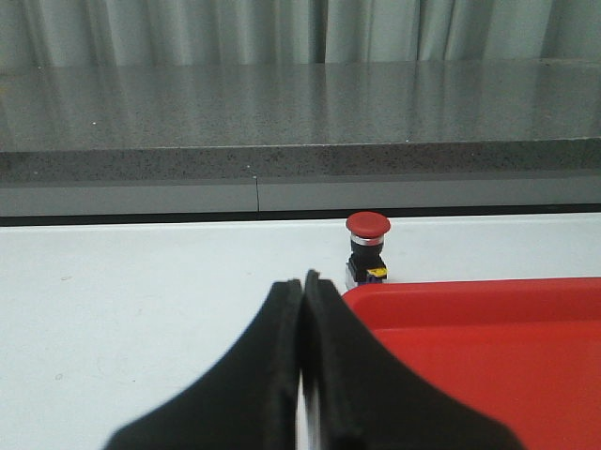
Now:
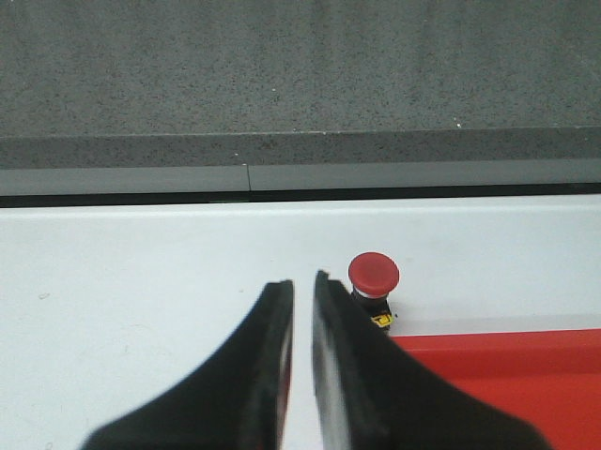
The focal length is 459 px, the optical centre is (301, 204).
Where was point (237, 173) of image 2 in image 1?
[247, 193]
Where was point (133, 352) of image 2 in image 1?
[146, 314]
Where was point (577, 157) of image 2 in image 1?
[541, 170]
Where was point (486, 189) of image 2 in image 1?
[469, 208]
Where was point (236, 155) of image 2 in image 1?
[248, 167]
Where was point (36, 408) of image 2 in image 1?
[49, 352]
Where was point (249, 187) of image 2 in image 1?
[258, 207]
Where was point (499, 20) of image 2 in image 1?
[465, 93]
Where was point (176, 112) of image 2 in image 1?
[199, 137]
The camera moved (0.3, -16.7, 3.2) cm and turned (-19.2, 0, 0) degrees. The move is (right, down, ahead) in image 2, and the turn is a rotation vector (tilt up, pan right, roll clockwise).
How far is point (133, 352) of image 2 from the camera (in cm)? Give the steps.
In image 1: (146, 314)
Lens distortion: small
Corrected for the turn = (146, 314) rotated by (19.2, 0, 0) degrees = (150, 158)
Parallax in y = 158 - 352 = -194 px
Pixels from centre = 158 - 204 = -46 px
Depth = (focal length * move down - pixels from centre * move ahead) / parallax = (459 * (-16.7) - (-46) * 3.2) / (-194) = (-7665.3 - (-147.2)) / (-194) = -7518.1 / (-194) = 38.8 cm
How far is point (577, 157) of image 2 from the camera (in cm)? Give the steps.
In image 1: (541, 170)
Lens distortion: small
Corrected for the turn = (541, 170) rotated by (19.2, 0, 0) degrees = (562, 5)
Parallax in y = 5 - 157 = -152 px
Pixels from centre = 5 - 204 = -199 px
Depth = (focal length * move down - pixels from centre * move ahead) / parallax = (459 * (-16.7) - (-199) * 3.2) / (-152) = (-7665.3 - (-636.8)) / (-152) = -7028.5 / (-152) = 46.2 cm
